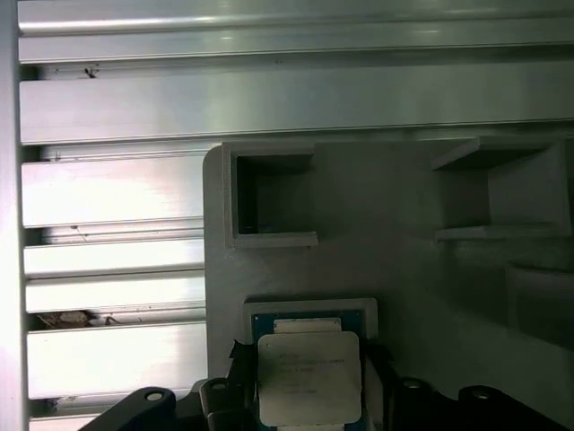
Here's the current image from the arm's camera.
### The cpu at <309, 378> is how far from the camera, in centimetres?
14.8 cm, roughly.

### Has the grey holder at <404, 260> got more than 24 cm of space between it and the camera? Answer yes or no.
No.

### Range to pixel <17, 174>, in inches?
It's roughly 6.6 in from the lens.

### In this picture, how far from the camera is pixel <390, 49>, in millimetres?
Maybe 177 mm.

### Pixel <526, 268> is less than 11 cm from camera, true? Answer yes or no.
No.

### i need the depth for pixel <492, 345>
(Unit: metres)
Estimated at 0.165 m.

